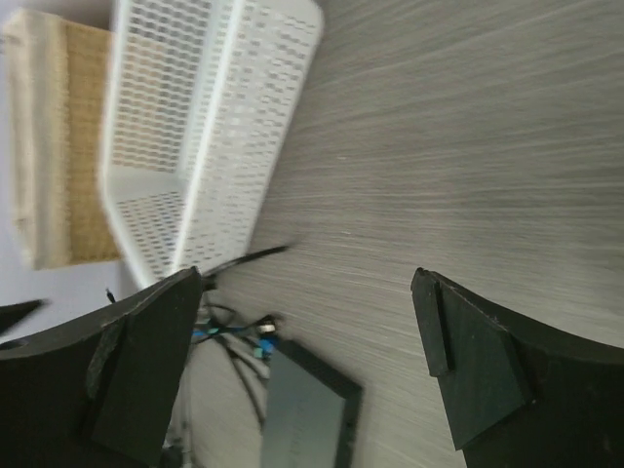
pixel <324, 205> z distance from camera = 0.349m
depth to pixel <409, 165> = 0.281m
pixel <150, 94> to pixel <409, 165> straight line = 0.362m
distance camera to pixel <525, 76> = 0.221m
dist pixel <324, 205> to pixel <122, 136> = 0.311m
